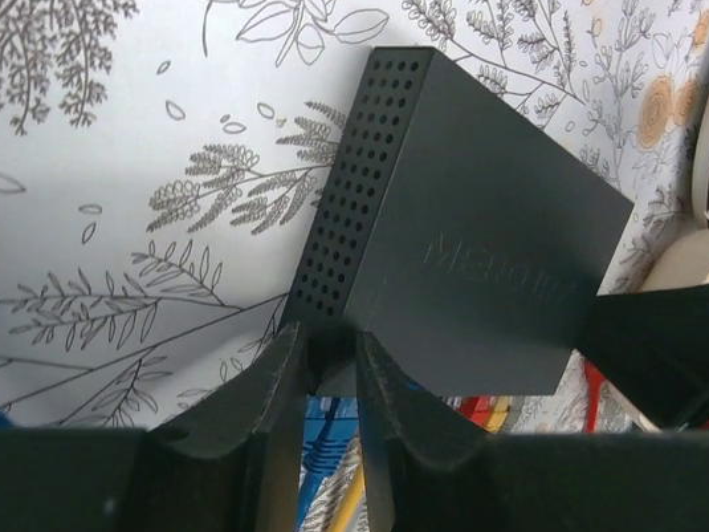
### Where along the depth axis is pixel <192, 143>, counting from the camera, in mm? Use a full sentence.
The range from the camera to pixel <192, 143> is 127 millimeters.

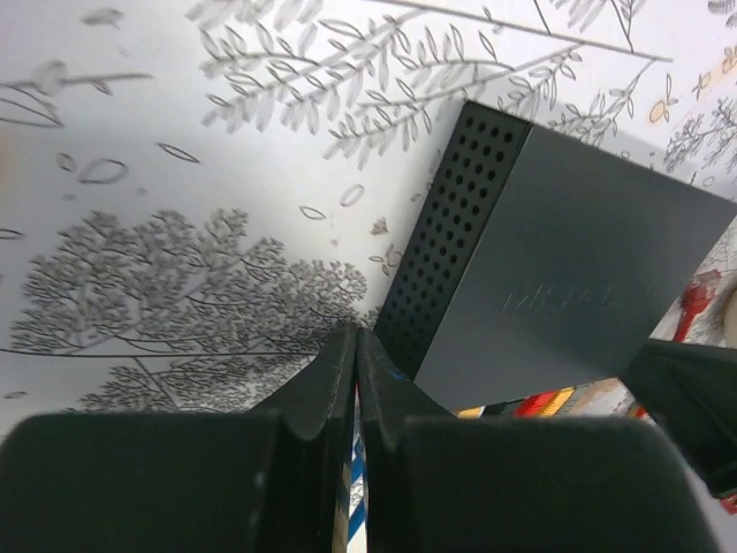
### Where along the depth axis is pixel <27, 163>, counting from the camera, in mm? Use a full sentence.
The range from the camera to pixel <27, 163> is 84 millimeters.

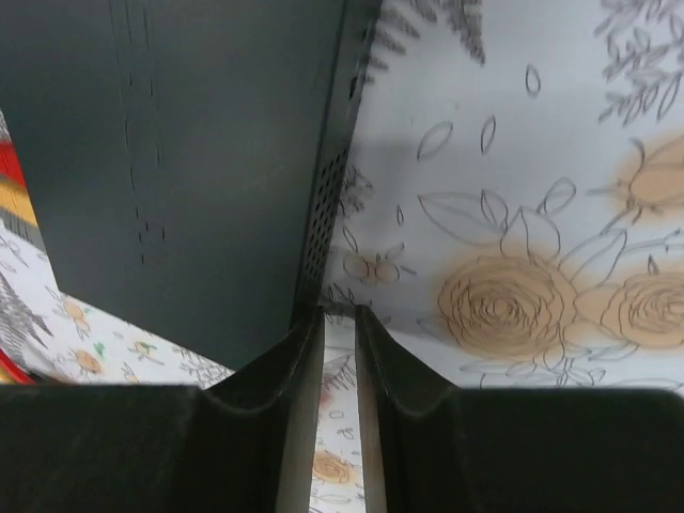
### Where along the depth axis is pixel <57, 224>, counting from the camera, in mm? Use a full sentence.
The range from the camera to pixel <57, 224> is 154 millimeters.

